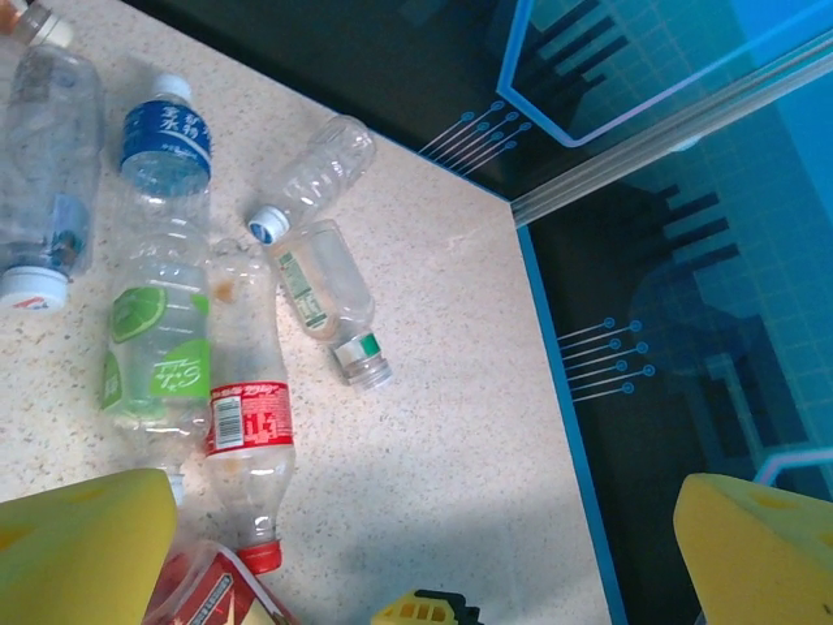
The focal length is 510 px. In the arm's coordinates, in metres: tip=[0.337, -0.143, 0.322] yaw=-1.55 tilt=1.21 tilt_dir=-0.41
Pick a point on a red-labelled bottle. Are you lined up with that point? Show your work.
Red-labelled bottle: pixel (247, 430)
Where the gripper would land if lowered vertically: (3, 572)
Offset right in the picture ≈ 0.095 m
Offset up in the picture ≈ 0.090 m
Picture right, in the arm's axes = (cos(yaw), sin(yaw)) = (cos(-1.55), sin(-1.55)) = (0.021, -1.000)
Picture up, in the arm's axes = (-sin(yaw), cos(yaw)) = (1.000, 0.021)
Move = offset right * picture right + offset up * picture up = 0.095 * (0.021, -1.000) + 0.090 * (1.000, 0.021) = (0.092, -0.093) m
Goal = tip + move = (0.337, -0.143) + (0.092, -0.093) = (0.429, -0.236) m
Length of the move = sqrt(0.092^2 + (-0.093)^2) = 0.131 m
Lined up (within 0.02 m)? 0.131 >= 0.02, so no
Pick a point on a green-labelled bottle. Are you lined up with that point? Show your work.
Green-labelled bottle: pixel (155, 360)
Where the gripper would land if lowered vertically: (3, 572)
Offset right in the picture ≈ 0.024 m
Offset up in the picture ≈ 0.118 m
Picture right, in the arm's axes = (cos(yaw), sin(yaw)) = (cos(-1.55), sin(-1.55)) = (0.021, -1.000)
Picture up, in the arm's axes = (-sin(yaw), cos(yaw)) = (1.000, 0.021)
Move = offset right * picture right + offset up * picture up = 0.024 * (0.021, -1.000) + 0.118 * (1.000, 0.021) = (0.119, -0.022) m
Goal = tip + move = (0.337, -0.143) + (0.119, -0.022) = (0.456, -0.165) m
Length of the move = sqrt(0.119^2 + (-0.022)^2) = 0.121 m
Lined up (within 0.02 m)? 0.121 >= 0.02, so no
